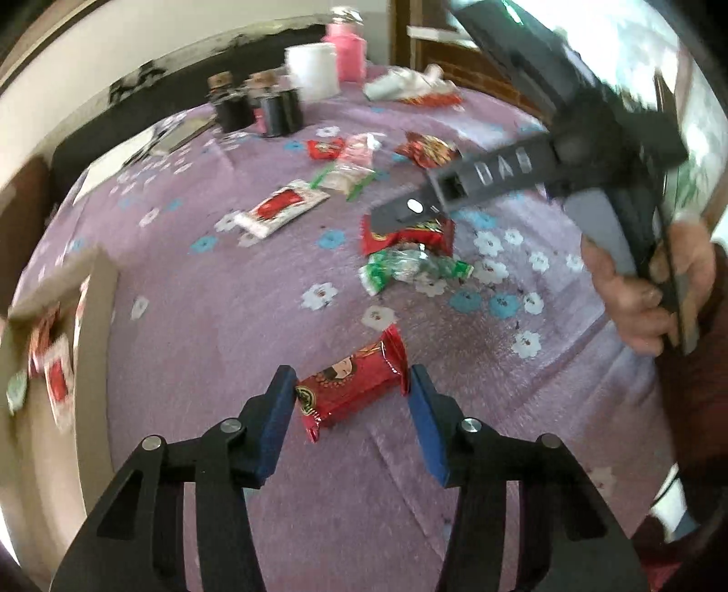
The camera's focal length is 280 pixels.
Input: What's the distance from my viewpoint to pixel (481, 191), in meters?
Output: Around 0.088 meters.
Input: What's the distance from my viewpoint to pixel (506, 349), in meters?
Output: Around 0.141 meters.
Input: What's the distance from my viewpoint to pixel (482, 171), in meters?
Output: Around 0.084 meters.
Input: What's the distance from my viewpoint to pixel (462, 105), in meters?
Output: Around 0.350 meters.
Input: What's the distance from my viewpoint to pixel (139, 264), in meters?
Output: Around 0.194 meters.
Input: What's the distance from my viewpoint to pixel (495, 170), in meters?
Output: Around 0.081 meters.
